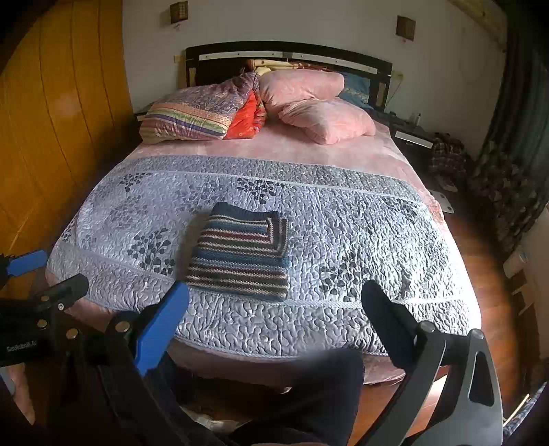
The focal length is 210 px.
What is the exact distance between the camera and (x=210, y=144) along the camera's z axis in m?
1.02

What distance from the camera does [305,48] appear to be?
1.32m

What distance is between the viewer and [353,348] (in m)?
0.46

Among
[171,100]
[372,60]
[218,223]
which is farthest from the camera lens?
[372,60]

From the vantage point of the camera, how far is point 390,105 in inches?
62.62

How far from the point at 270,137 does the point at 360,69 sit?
120.9 cm

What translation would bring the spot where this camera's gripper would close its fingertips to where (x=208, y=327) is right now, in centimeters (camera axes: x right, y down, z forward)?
(-17.7, 22.6, 35.7)

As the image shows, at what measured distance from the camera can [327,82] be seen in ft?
3.46

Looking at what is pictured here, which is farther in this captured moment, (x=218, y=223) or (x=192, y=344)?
(x=218, y=223)

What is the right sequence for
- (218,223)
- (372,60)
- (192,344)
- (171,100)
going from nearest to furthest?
1. (192,344)
2. (218,223)
3. (171,100)
4. (372,60)

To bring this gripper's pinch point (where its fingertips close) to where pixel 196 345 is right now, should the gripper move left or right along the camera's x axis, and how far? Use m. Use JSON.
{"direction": "left", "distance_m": 0.208}

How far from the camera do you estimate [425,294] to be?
0.55 m

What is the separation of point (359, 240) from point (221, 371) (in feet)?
2.06

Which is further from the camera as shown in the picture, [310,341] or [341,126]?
[341,126]

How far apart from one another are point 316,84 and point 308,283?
1.13 metres

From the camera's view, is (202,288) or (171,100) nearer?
(202,288)

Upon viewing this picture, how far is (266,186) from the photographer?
2.705 feet

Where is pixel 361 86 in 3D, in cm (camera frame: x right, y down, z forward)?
(72.8, -119.1, 140.2)

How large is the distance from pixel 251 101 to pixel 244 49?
928 millimetres

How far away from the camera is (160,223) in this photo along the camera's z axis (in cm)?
68.4

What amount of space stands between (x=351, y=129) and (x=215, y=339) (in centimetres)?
116.2

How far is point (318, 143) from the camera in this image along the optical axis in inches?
41.54

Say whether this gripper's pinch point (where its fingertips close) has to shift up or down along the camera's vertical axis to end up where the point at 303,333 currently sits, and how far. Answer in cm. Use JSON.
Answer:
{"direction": "down", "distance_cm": 23.7}

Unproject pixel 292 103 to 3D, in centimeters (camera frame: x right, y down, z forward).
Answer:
(9.7, -71.4, 107.3)

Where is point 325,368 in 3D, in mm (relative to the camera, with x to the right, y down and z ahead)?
(122, 348, 420)

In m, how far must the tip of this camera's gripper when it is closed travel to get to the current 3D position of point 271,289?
0.45

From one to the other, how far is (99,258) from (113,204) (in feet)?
0.93
